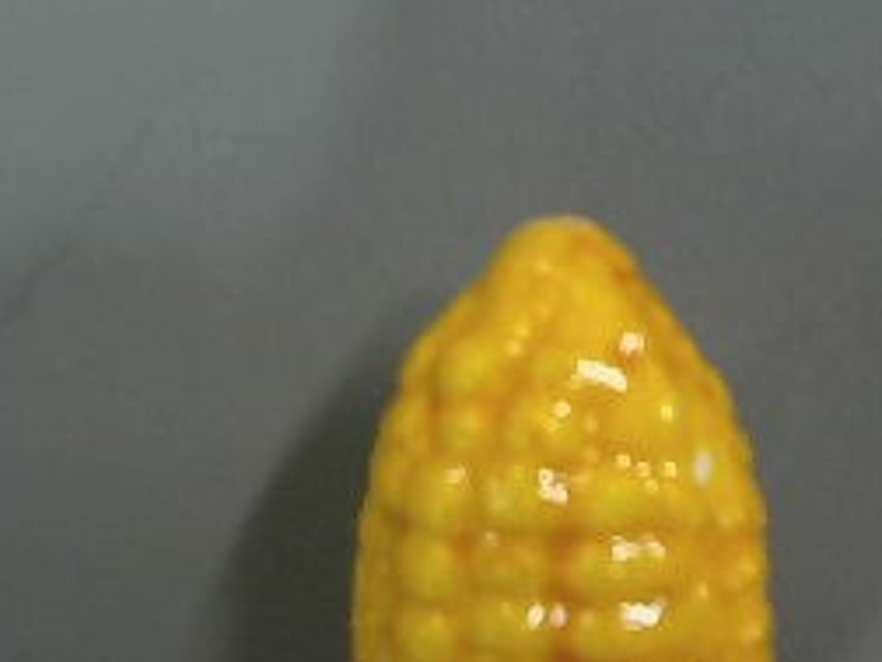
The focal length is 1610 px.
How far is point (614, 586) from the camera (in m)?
0.12
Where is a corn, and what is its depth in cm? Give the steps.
Position in the image: (561, 548)
Endpoints: (355, 593), (764, 593)
Size in the image = 764 − 355 = 409 px
Physical size ≈ 3.4 cm
Distance from the camera = focal length × physical size ÷ size in the image = 1610 × 3.4 ÷ 409 = 13.4 cm
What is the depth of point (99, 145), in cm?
17.2
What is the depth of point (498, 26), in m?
0.17
